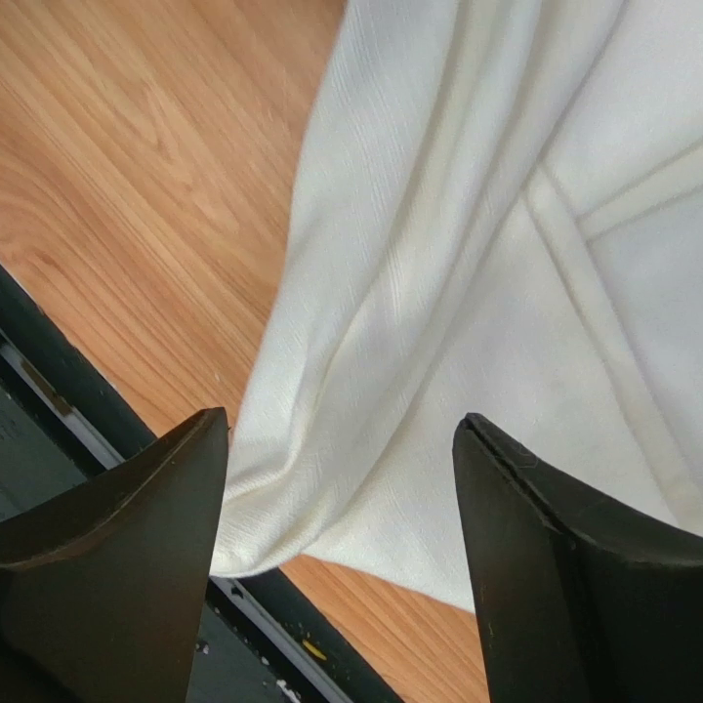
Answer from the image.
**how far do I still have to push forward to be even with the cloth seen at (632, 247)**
4.8 centimeters

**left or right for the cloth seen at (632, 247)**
Right

